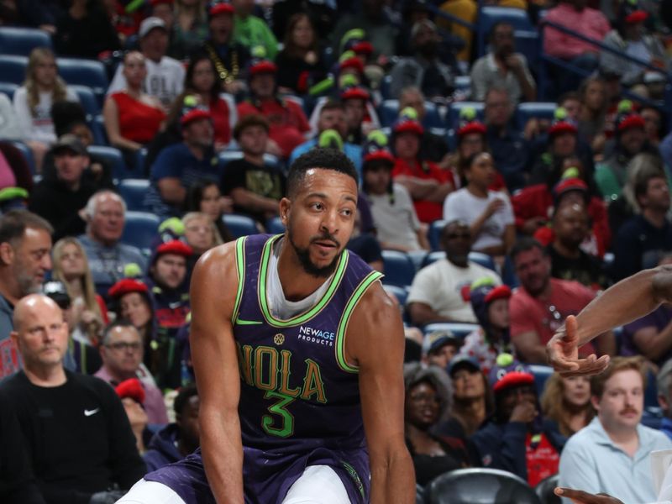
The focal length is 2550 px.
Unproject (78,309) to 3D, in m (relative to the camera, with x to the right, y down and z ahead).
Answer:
(-1.45, 0.32, 14.39)

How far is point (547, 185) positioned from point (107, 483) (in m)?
10.5

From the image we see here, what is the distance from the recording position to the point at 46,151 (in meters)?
17.9

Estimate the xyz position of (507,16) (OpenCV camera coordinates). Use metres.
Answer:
(1.79, -2.45, 26.53)

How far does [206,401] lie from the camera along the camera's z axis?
7.70 meters

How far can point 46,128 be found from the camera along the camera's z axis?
19.1 meters

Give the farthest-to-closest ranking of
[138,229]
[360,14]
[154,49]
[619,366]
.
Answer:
[360,14] > [154,49] > [138,229] > [619,366]

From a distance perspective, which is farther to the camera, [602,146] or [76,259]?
[602,146]

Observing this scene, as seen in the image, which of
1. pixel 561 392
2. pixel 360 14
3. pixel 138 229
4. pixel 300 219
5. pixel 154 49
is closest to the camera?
pixel 300 219

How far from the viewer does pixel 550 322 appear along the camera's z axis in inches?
640

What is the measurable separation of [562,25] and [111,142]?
7340 millimetres

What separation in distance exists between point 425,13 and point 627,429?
46.7 feet

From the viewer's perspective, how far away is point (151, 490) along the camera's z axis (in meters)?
7.41

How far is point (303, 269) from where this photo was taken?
25.6ft

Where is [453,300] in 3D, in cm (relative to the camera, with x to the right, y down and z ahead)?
(79, 32, 1714)

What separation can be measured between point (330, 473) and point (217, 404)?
1.31 ft

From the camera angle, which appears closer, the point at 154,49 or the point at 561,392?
the point at 561,392

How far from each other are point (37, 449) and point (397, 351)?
2980 mm

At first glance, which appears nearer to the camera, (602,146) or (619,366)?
(619,366)

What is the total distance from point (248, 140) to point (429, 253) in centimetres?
157

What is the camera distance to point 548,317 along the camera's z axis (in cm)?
1628

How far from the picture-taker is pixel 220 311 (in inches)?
306

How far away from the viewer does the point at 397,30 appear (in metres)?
25.2
